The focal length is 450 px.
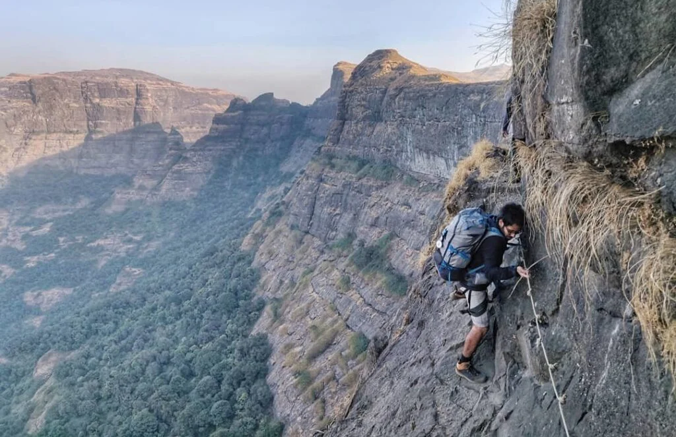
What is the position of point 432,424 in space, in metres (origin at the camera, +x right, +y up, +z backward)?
(1.16, -2.54, -5.57)

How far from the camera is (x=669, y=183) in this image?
10.5 ft

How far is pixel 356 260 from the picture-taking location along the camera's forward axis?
3944 cm

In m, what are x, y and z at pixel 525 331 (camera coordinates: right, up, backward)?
(1.92, -1.15, -4.62)

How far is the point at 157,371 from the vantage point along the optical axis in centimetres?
3600

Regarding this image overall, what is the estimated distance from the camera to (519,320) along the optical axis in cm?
478

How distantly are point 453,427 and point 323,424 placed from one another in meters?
21.9

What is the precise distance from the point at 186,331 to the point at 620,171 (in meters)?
43.9

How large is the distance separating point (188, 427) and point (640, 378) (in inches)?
1178

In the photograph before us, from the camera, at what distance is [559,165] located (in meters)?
4.27

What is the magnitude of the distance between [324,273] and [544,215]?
123 ft

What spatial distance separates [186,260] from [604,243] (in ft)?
223

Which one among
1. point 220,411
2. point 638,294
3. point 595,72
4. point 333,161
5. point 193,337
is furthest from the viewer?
point 333,161

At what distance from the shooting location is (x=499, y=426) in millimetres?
4586

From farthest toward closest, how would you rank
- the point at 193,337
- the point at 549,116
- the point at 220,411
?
1. the point at 193,337
2. the point at 220,411
3. the point at 549,116

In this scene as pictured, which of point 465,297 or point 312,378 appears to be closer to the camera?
point 465,297

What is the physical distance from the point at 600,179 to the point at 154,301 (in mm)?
54697

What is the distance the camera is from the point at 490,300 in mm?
5195

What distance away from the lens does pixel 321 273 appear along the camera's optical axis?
41.6m

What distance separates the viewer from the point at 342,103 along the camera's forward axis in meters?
55.8

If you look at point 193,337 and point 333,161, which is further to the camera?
point 333,161

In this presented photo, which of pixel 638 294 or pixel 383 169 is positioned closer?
pixel 638 294

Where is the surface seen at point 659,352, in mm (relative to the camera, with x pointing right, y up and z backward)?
(2141, -896, -3012)
